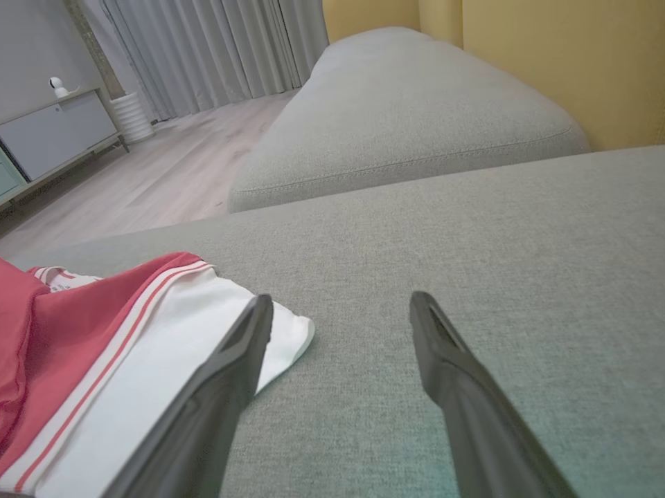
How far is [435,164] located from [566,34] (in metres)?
0.335

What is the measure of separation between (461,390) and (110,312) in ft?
0.757

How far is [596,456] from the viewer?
10.9 cm

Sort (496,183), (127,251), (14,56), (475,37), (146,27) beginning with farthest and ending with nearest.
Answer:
(146,27) → (14,56) → (475,37) → (127,251) → (496,183)

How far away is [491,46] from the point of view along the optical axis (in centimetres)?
96.4

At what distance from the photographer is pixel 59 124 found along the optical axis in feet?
7.173

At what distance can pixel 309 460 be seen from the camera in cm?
12.8

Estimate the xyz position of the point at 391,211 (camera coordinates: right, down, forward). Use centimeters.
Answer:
(4.8, -3.0, 28.0)

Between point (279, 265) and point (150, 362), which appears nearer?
point (150, 362)

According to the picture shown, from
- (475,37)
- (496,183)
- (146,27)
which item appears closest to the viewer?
(496,183)

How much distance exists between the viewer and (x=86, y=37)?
8.862 ft

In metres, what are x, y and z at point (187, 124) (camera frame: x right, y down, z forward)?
(-1.292, -1.105, 3.136)

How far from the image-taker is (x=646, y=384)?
12.4 centimetres

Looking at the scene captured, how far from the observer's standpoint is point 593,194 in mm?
243

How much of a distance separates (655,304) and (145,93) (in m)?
4.280

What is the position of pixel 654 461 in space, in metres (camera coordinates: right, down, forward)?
(0.109, 0.071, 0.103)

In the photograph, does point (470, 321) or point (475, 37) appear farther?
point (475, 37)

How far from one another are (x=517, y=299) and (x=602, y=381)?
0.171ft

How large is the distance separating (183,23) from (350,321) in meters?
3.924

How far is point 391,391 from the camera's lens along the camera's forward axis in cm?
14.4

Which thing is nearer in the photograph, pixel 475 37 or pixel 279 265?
pixel 279 265

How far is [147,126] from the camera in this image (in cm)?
304.6

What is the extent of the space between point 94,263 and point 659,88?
65.1cm
